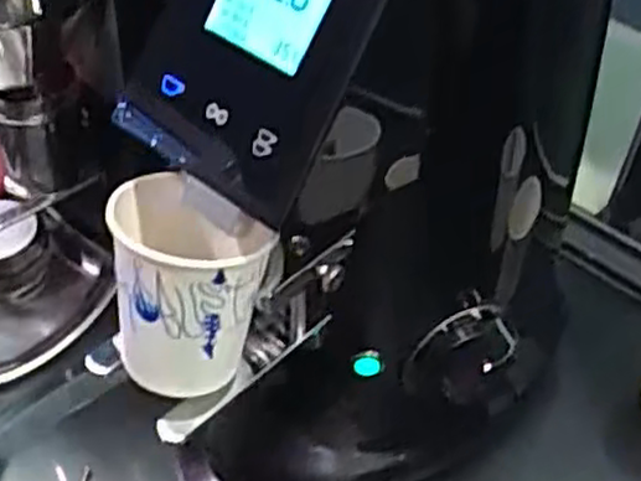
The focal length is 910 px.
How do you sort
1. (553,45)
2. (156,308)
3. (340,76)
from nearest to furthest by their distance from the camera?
(340,76) < (156,308) < (553,45)

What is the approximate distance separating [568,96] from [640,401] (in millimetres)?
221

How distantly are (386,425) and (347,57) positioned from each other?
0.728 ft

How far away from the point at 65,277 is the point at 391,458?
27.0 centimetres

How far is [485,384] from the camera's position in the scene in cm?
45.1

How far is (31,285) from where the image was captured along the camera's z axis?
611 millimetres

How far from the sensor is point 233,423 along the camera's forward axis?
1.623 ft

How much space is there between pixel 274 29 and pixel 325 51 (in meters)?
0.023

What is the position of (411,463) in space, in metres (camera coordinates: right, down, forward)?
(0.049, 0.120, 0.491)

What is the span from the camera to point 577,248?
64.4 centimetres

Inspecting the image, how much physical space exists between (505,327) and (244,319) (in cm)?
14.0

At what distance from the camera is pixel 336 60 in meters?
0.316

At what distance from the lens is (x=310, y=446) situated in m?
0.480

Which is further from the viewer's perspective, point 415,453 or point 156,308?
point 415,453

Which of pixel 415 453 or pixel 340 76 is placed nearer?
pixel 340 76

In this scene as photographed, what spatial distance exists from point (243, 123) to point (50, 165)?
1.161 ft

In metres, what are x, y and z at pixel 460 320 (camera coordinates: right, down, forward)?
(0.069, 0.039, 0.447)

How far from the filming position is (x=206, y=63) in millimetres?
350

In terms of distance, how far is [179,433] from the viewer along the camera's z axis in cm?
38.9

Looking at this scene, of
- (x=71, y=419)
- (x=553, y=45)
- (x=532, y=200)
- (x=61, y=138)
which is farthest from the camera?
(x=61, y=138)

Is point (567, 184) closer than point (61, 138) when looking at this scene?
Yes

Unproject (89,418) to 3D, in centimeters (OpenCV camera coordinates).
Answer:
(-13.8, 10.7, 53.8)

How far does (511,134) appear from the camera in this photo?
1.428 feet
